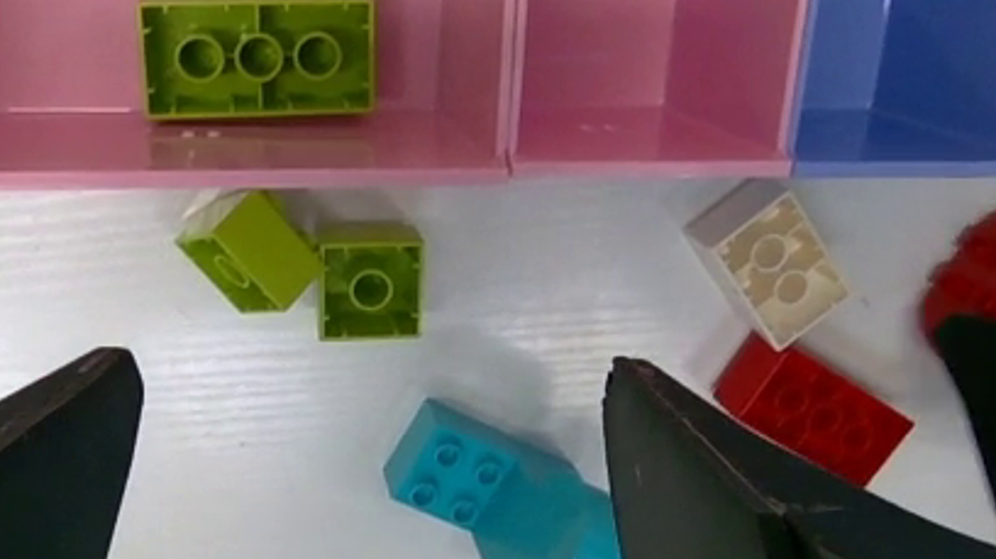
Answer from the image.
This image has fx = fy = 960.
- If the tray at <179, 155> were pushed sideways toward the image's nearest edge, would it go right or left?
= left
- In normalised coordinates running from -1 at the right edge to +1 at the left edge, is the red brick at <814, 406>'s horizontal coordinate negative or positive?
= negative
